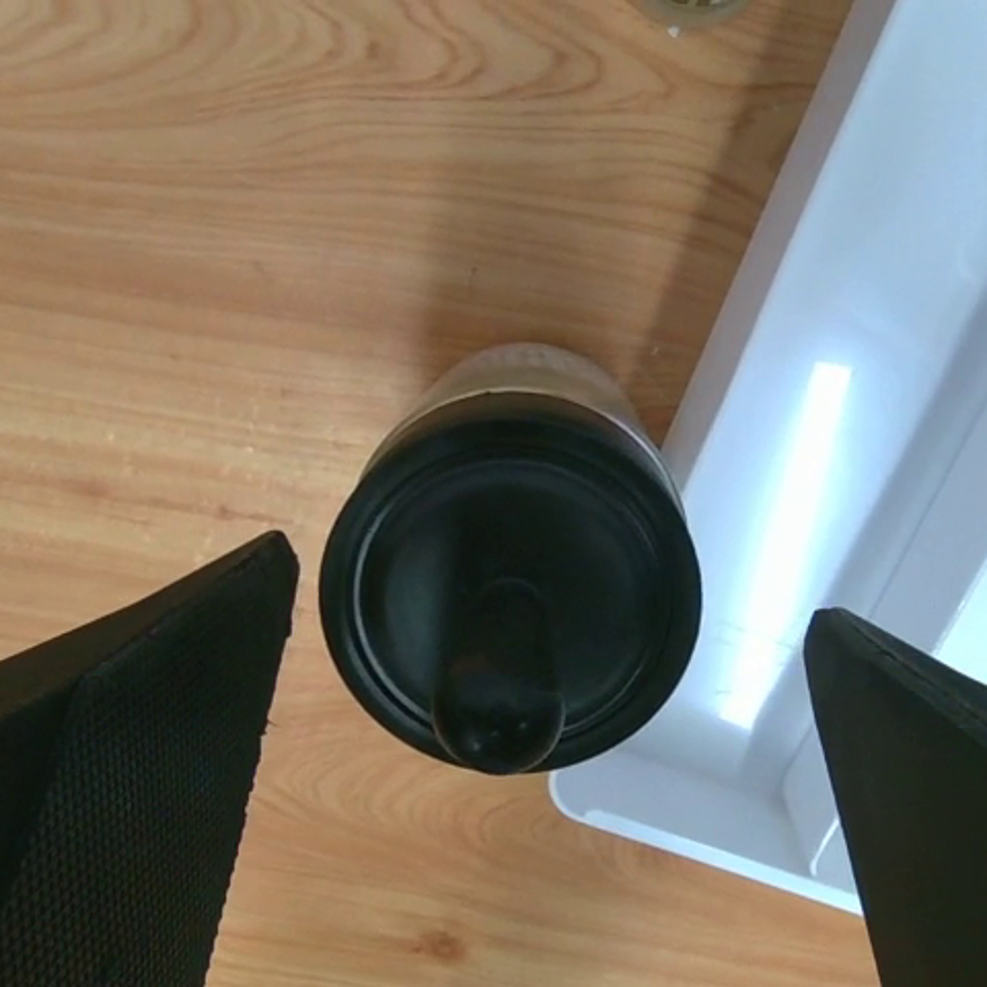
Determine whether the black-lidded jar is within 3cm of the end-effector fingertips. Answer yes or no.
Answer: yes
